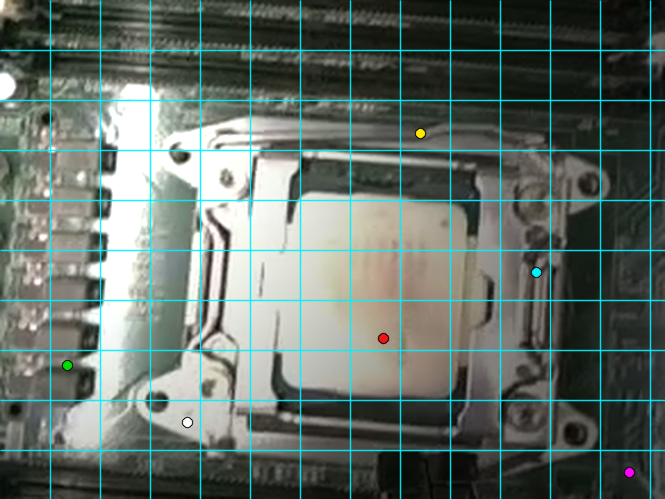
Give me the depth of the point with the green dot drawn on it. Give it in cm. 20.9
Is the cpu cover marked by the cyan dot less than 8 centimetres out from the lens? No.
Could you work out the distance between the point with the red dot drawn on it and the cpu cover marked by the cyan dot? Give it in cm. 3.7
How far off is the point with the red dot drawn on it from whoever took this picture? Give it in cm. 20.0
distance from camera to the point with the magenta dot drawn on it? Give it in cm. 20.6
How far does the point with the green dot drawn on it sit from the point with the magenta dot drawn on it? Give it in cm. 12.8
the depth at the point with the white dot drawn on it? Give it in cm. 20.8
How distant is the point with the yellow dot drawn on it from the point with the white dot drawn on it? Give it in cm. 8.3
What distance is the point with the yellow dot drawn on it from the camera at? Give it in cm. 20.3
